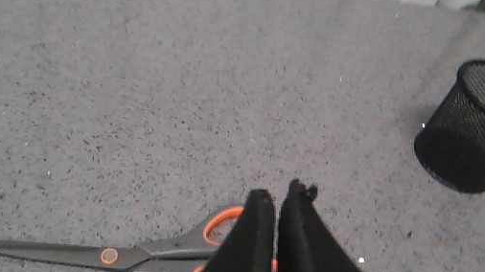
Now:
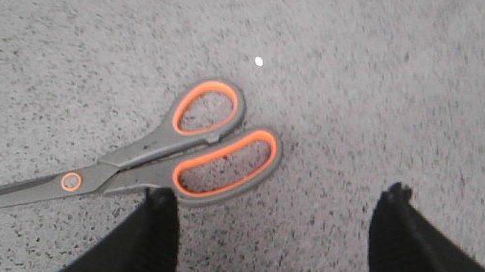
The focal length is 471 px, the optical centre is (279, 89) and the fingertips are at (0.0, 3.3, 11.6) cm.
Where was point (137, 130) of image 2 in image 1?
[171, 231]
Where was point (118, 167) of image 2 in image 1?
[149, 255]
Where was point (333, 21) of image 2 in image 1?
[351, 188]
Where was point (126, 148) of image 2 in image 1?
[160, 241]
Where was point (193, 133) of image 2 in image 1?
[217, 244]
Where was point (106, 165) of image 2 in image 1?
[141, 250]
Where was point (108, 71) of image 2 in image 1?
[163, 179]
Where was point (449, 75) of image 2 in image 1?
[444, 260]
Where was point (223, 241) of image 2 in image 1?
out of view
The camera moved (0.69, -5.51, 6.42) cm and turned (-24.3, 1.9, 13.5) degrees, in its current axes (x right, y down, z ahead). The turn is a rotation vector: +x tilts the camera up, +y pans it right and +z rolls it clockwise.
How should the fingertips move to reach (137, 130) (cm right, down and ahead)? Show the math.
Match in image 1: (171, 231)
Lens distortion: small
With the camera's turn undone = (171, 231) rotated by (24.3, -1.9, -13.5) degrees = (171, 51)
Shift in y = 51 - 130 = -79 px
Pixels from centre = 51 - 89 = -38 px
Depth = (focal length × move down - pixels from centre × move ahead) / shift = (471 × (-5.51) - (-38) × 6.42) / (-79) = (-2595.21 - (-243.96)) / (-79) = -2351.25 / (-79) = 29.8 cm
Right of the camera = (x - centre x) × depth / focal length = (137 - 279) × 29.8 / 471 = -9.0 cm
Down from the camera = (y - centre y) × depth / focal length = (130 - 89) × 29.8 / 471 = 2.6 cm
From the fingertips = (right, down, depth) - fingertips = (-9.0, 2.6, 29.8) - (0.0, 3.3, 11.6) = (-9.0, -0.7, 18.2) cm
Is that point where the fingertips would close? no
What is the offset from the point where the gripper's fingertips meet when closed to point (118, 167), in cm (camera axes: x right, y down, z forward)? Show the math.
Match in image 1: (149, 255)
Lens distortion: small
With the camera's turn undone = (149, 255) rotated by (24.3, -1.9, -13.5) degrees = (158, 77)
Shift in y = 77 - 167 = -90 px
Pixels from centre = 77 - 89 = -12 px
Depth = (focal length × move down - pixels from centre × move ahead) / shift = (471 × (-5.51) - (-12) × 6.42) / (-90) = (-2595.21 - (-77.04)) / (-90) = -2518.17 / (-90) = 28.0 cm
Right of the camera = (x - centre x) × depth / focal length = (118 - 279) × 28.0 / 471 = -9.6 cm
Down from the camera = (y - centre y) × depth / focal length = (167 - 89) × 28.0 / 471 = 4.6 cm
From the fingertips = (right, down, depth) - fingertips = (-9.6, 4.6, 28.0) - (0.0, 3.3, 11.6) = (-9.6, 1.3, 16.4) cm
Is that point where the fingertips would close? no
